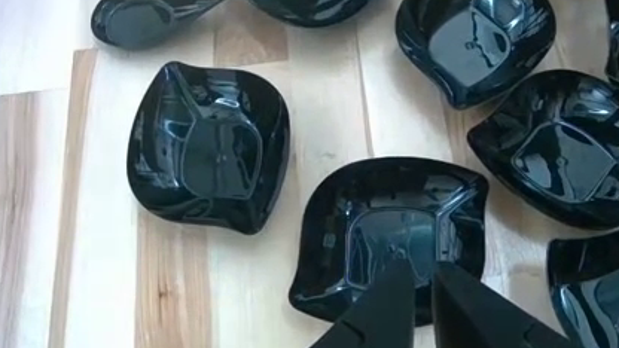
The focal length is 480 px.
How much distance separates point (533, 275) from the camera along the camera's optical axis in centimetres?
24.0

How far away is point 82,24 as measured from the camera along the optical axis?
0.346m

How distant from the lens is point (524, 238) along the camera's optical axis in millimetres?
249

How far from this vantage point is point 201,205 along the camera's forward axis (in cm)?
26.2

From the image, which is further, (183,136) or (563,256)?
(183,136)

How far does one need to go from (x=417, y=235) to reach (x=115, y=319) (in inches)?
6.63

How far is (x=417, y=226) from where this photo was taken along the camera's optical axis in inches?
9.43

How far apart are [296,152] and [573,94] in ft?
0.522

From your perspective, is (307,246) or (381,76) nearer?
(307,246)

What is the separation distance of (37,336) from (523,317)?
27.9cm

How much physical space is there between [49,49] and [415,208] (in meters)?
0.261

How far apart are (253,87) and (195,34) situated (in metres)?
0.080

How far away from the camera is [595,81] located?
0.250 m

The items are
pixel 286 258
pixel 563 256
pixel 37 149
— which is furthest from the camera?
pixel 37 149

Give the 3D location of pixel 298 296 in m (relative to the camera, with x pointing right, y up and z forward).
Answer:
(-0.005, -0.060, 0.239)

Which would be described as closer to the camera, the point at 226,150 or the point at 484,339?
the point at 484,339

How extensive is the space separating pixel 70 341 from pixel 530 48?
0.301m

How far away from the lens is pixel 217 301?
26.6 centimetres

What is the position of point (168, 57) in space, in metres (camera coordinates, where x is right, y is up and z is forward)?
(-0.087, 0.074, 0.326)

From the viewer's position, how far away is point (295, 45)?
31.6cm

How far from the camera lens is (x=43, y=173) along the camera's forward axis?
0.309 metres

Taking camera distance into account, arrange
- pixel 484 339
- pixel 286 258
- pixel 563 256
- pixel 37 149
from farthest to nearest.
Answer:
pixel 37 149 > pixel 286 258 > pixel 563 256 > pixel 484 339

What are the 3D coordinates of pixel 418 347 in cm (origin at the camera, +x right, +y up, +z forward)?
(5.6, -8.9, 23.9)
